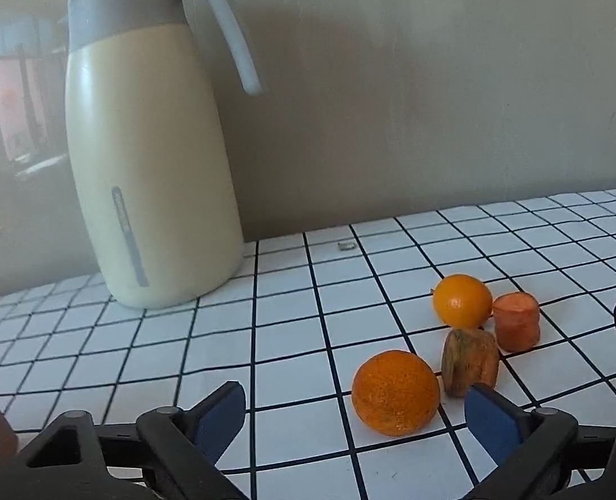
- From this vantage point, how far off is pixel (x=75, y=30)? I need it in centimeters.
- Estimated at 26.5 centimeters.
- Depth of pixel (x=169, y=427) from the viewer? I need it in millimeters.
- About 88 millimeters.
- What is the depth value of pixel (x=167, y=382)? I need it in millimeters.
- Maybe 248 millimeters.
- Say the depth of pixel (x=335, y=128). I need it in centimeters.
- 42.4 centimeters from the camera.
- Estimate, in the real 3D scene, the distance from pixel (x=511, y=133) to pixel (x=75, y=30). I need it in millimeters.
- Just about 453 millimeters.
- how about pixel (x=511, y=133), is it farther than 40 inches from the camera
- No
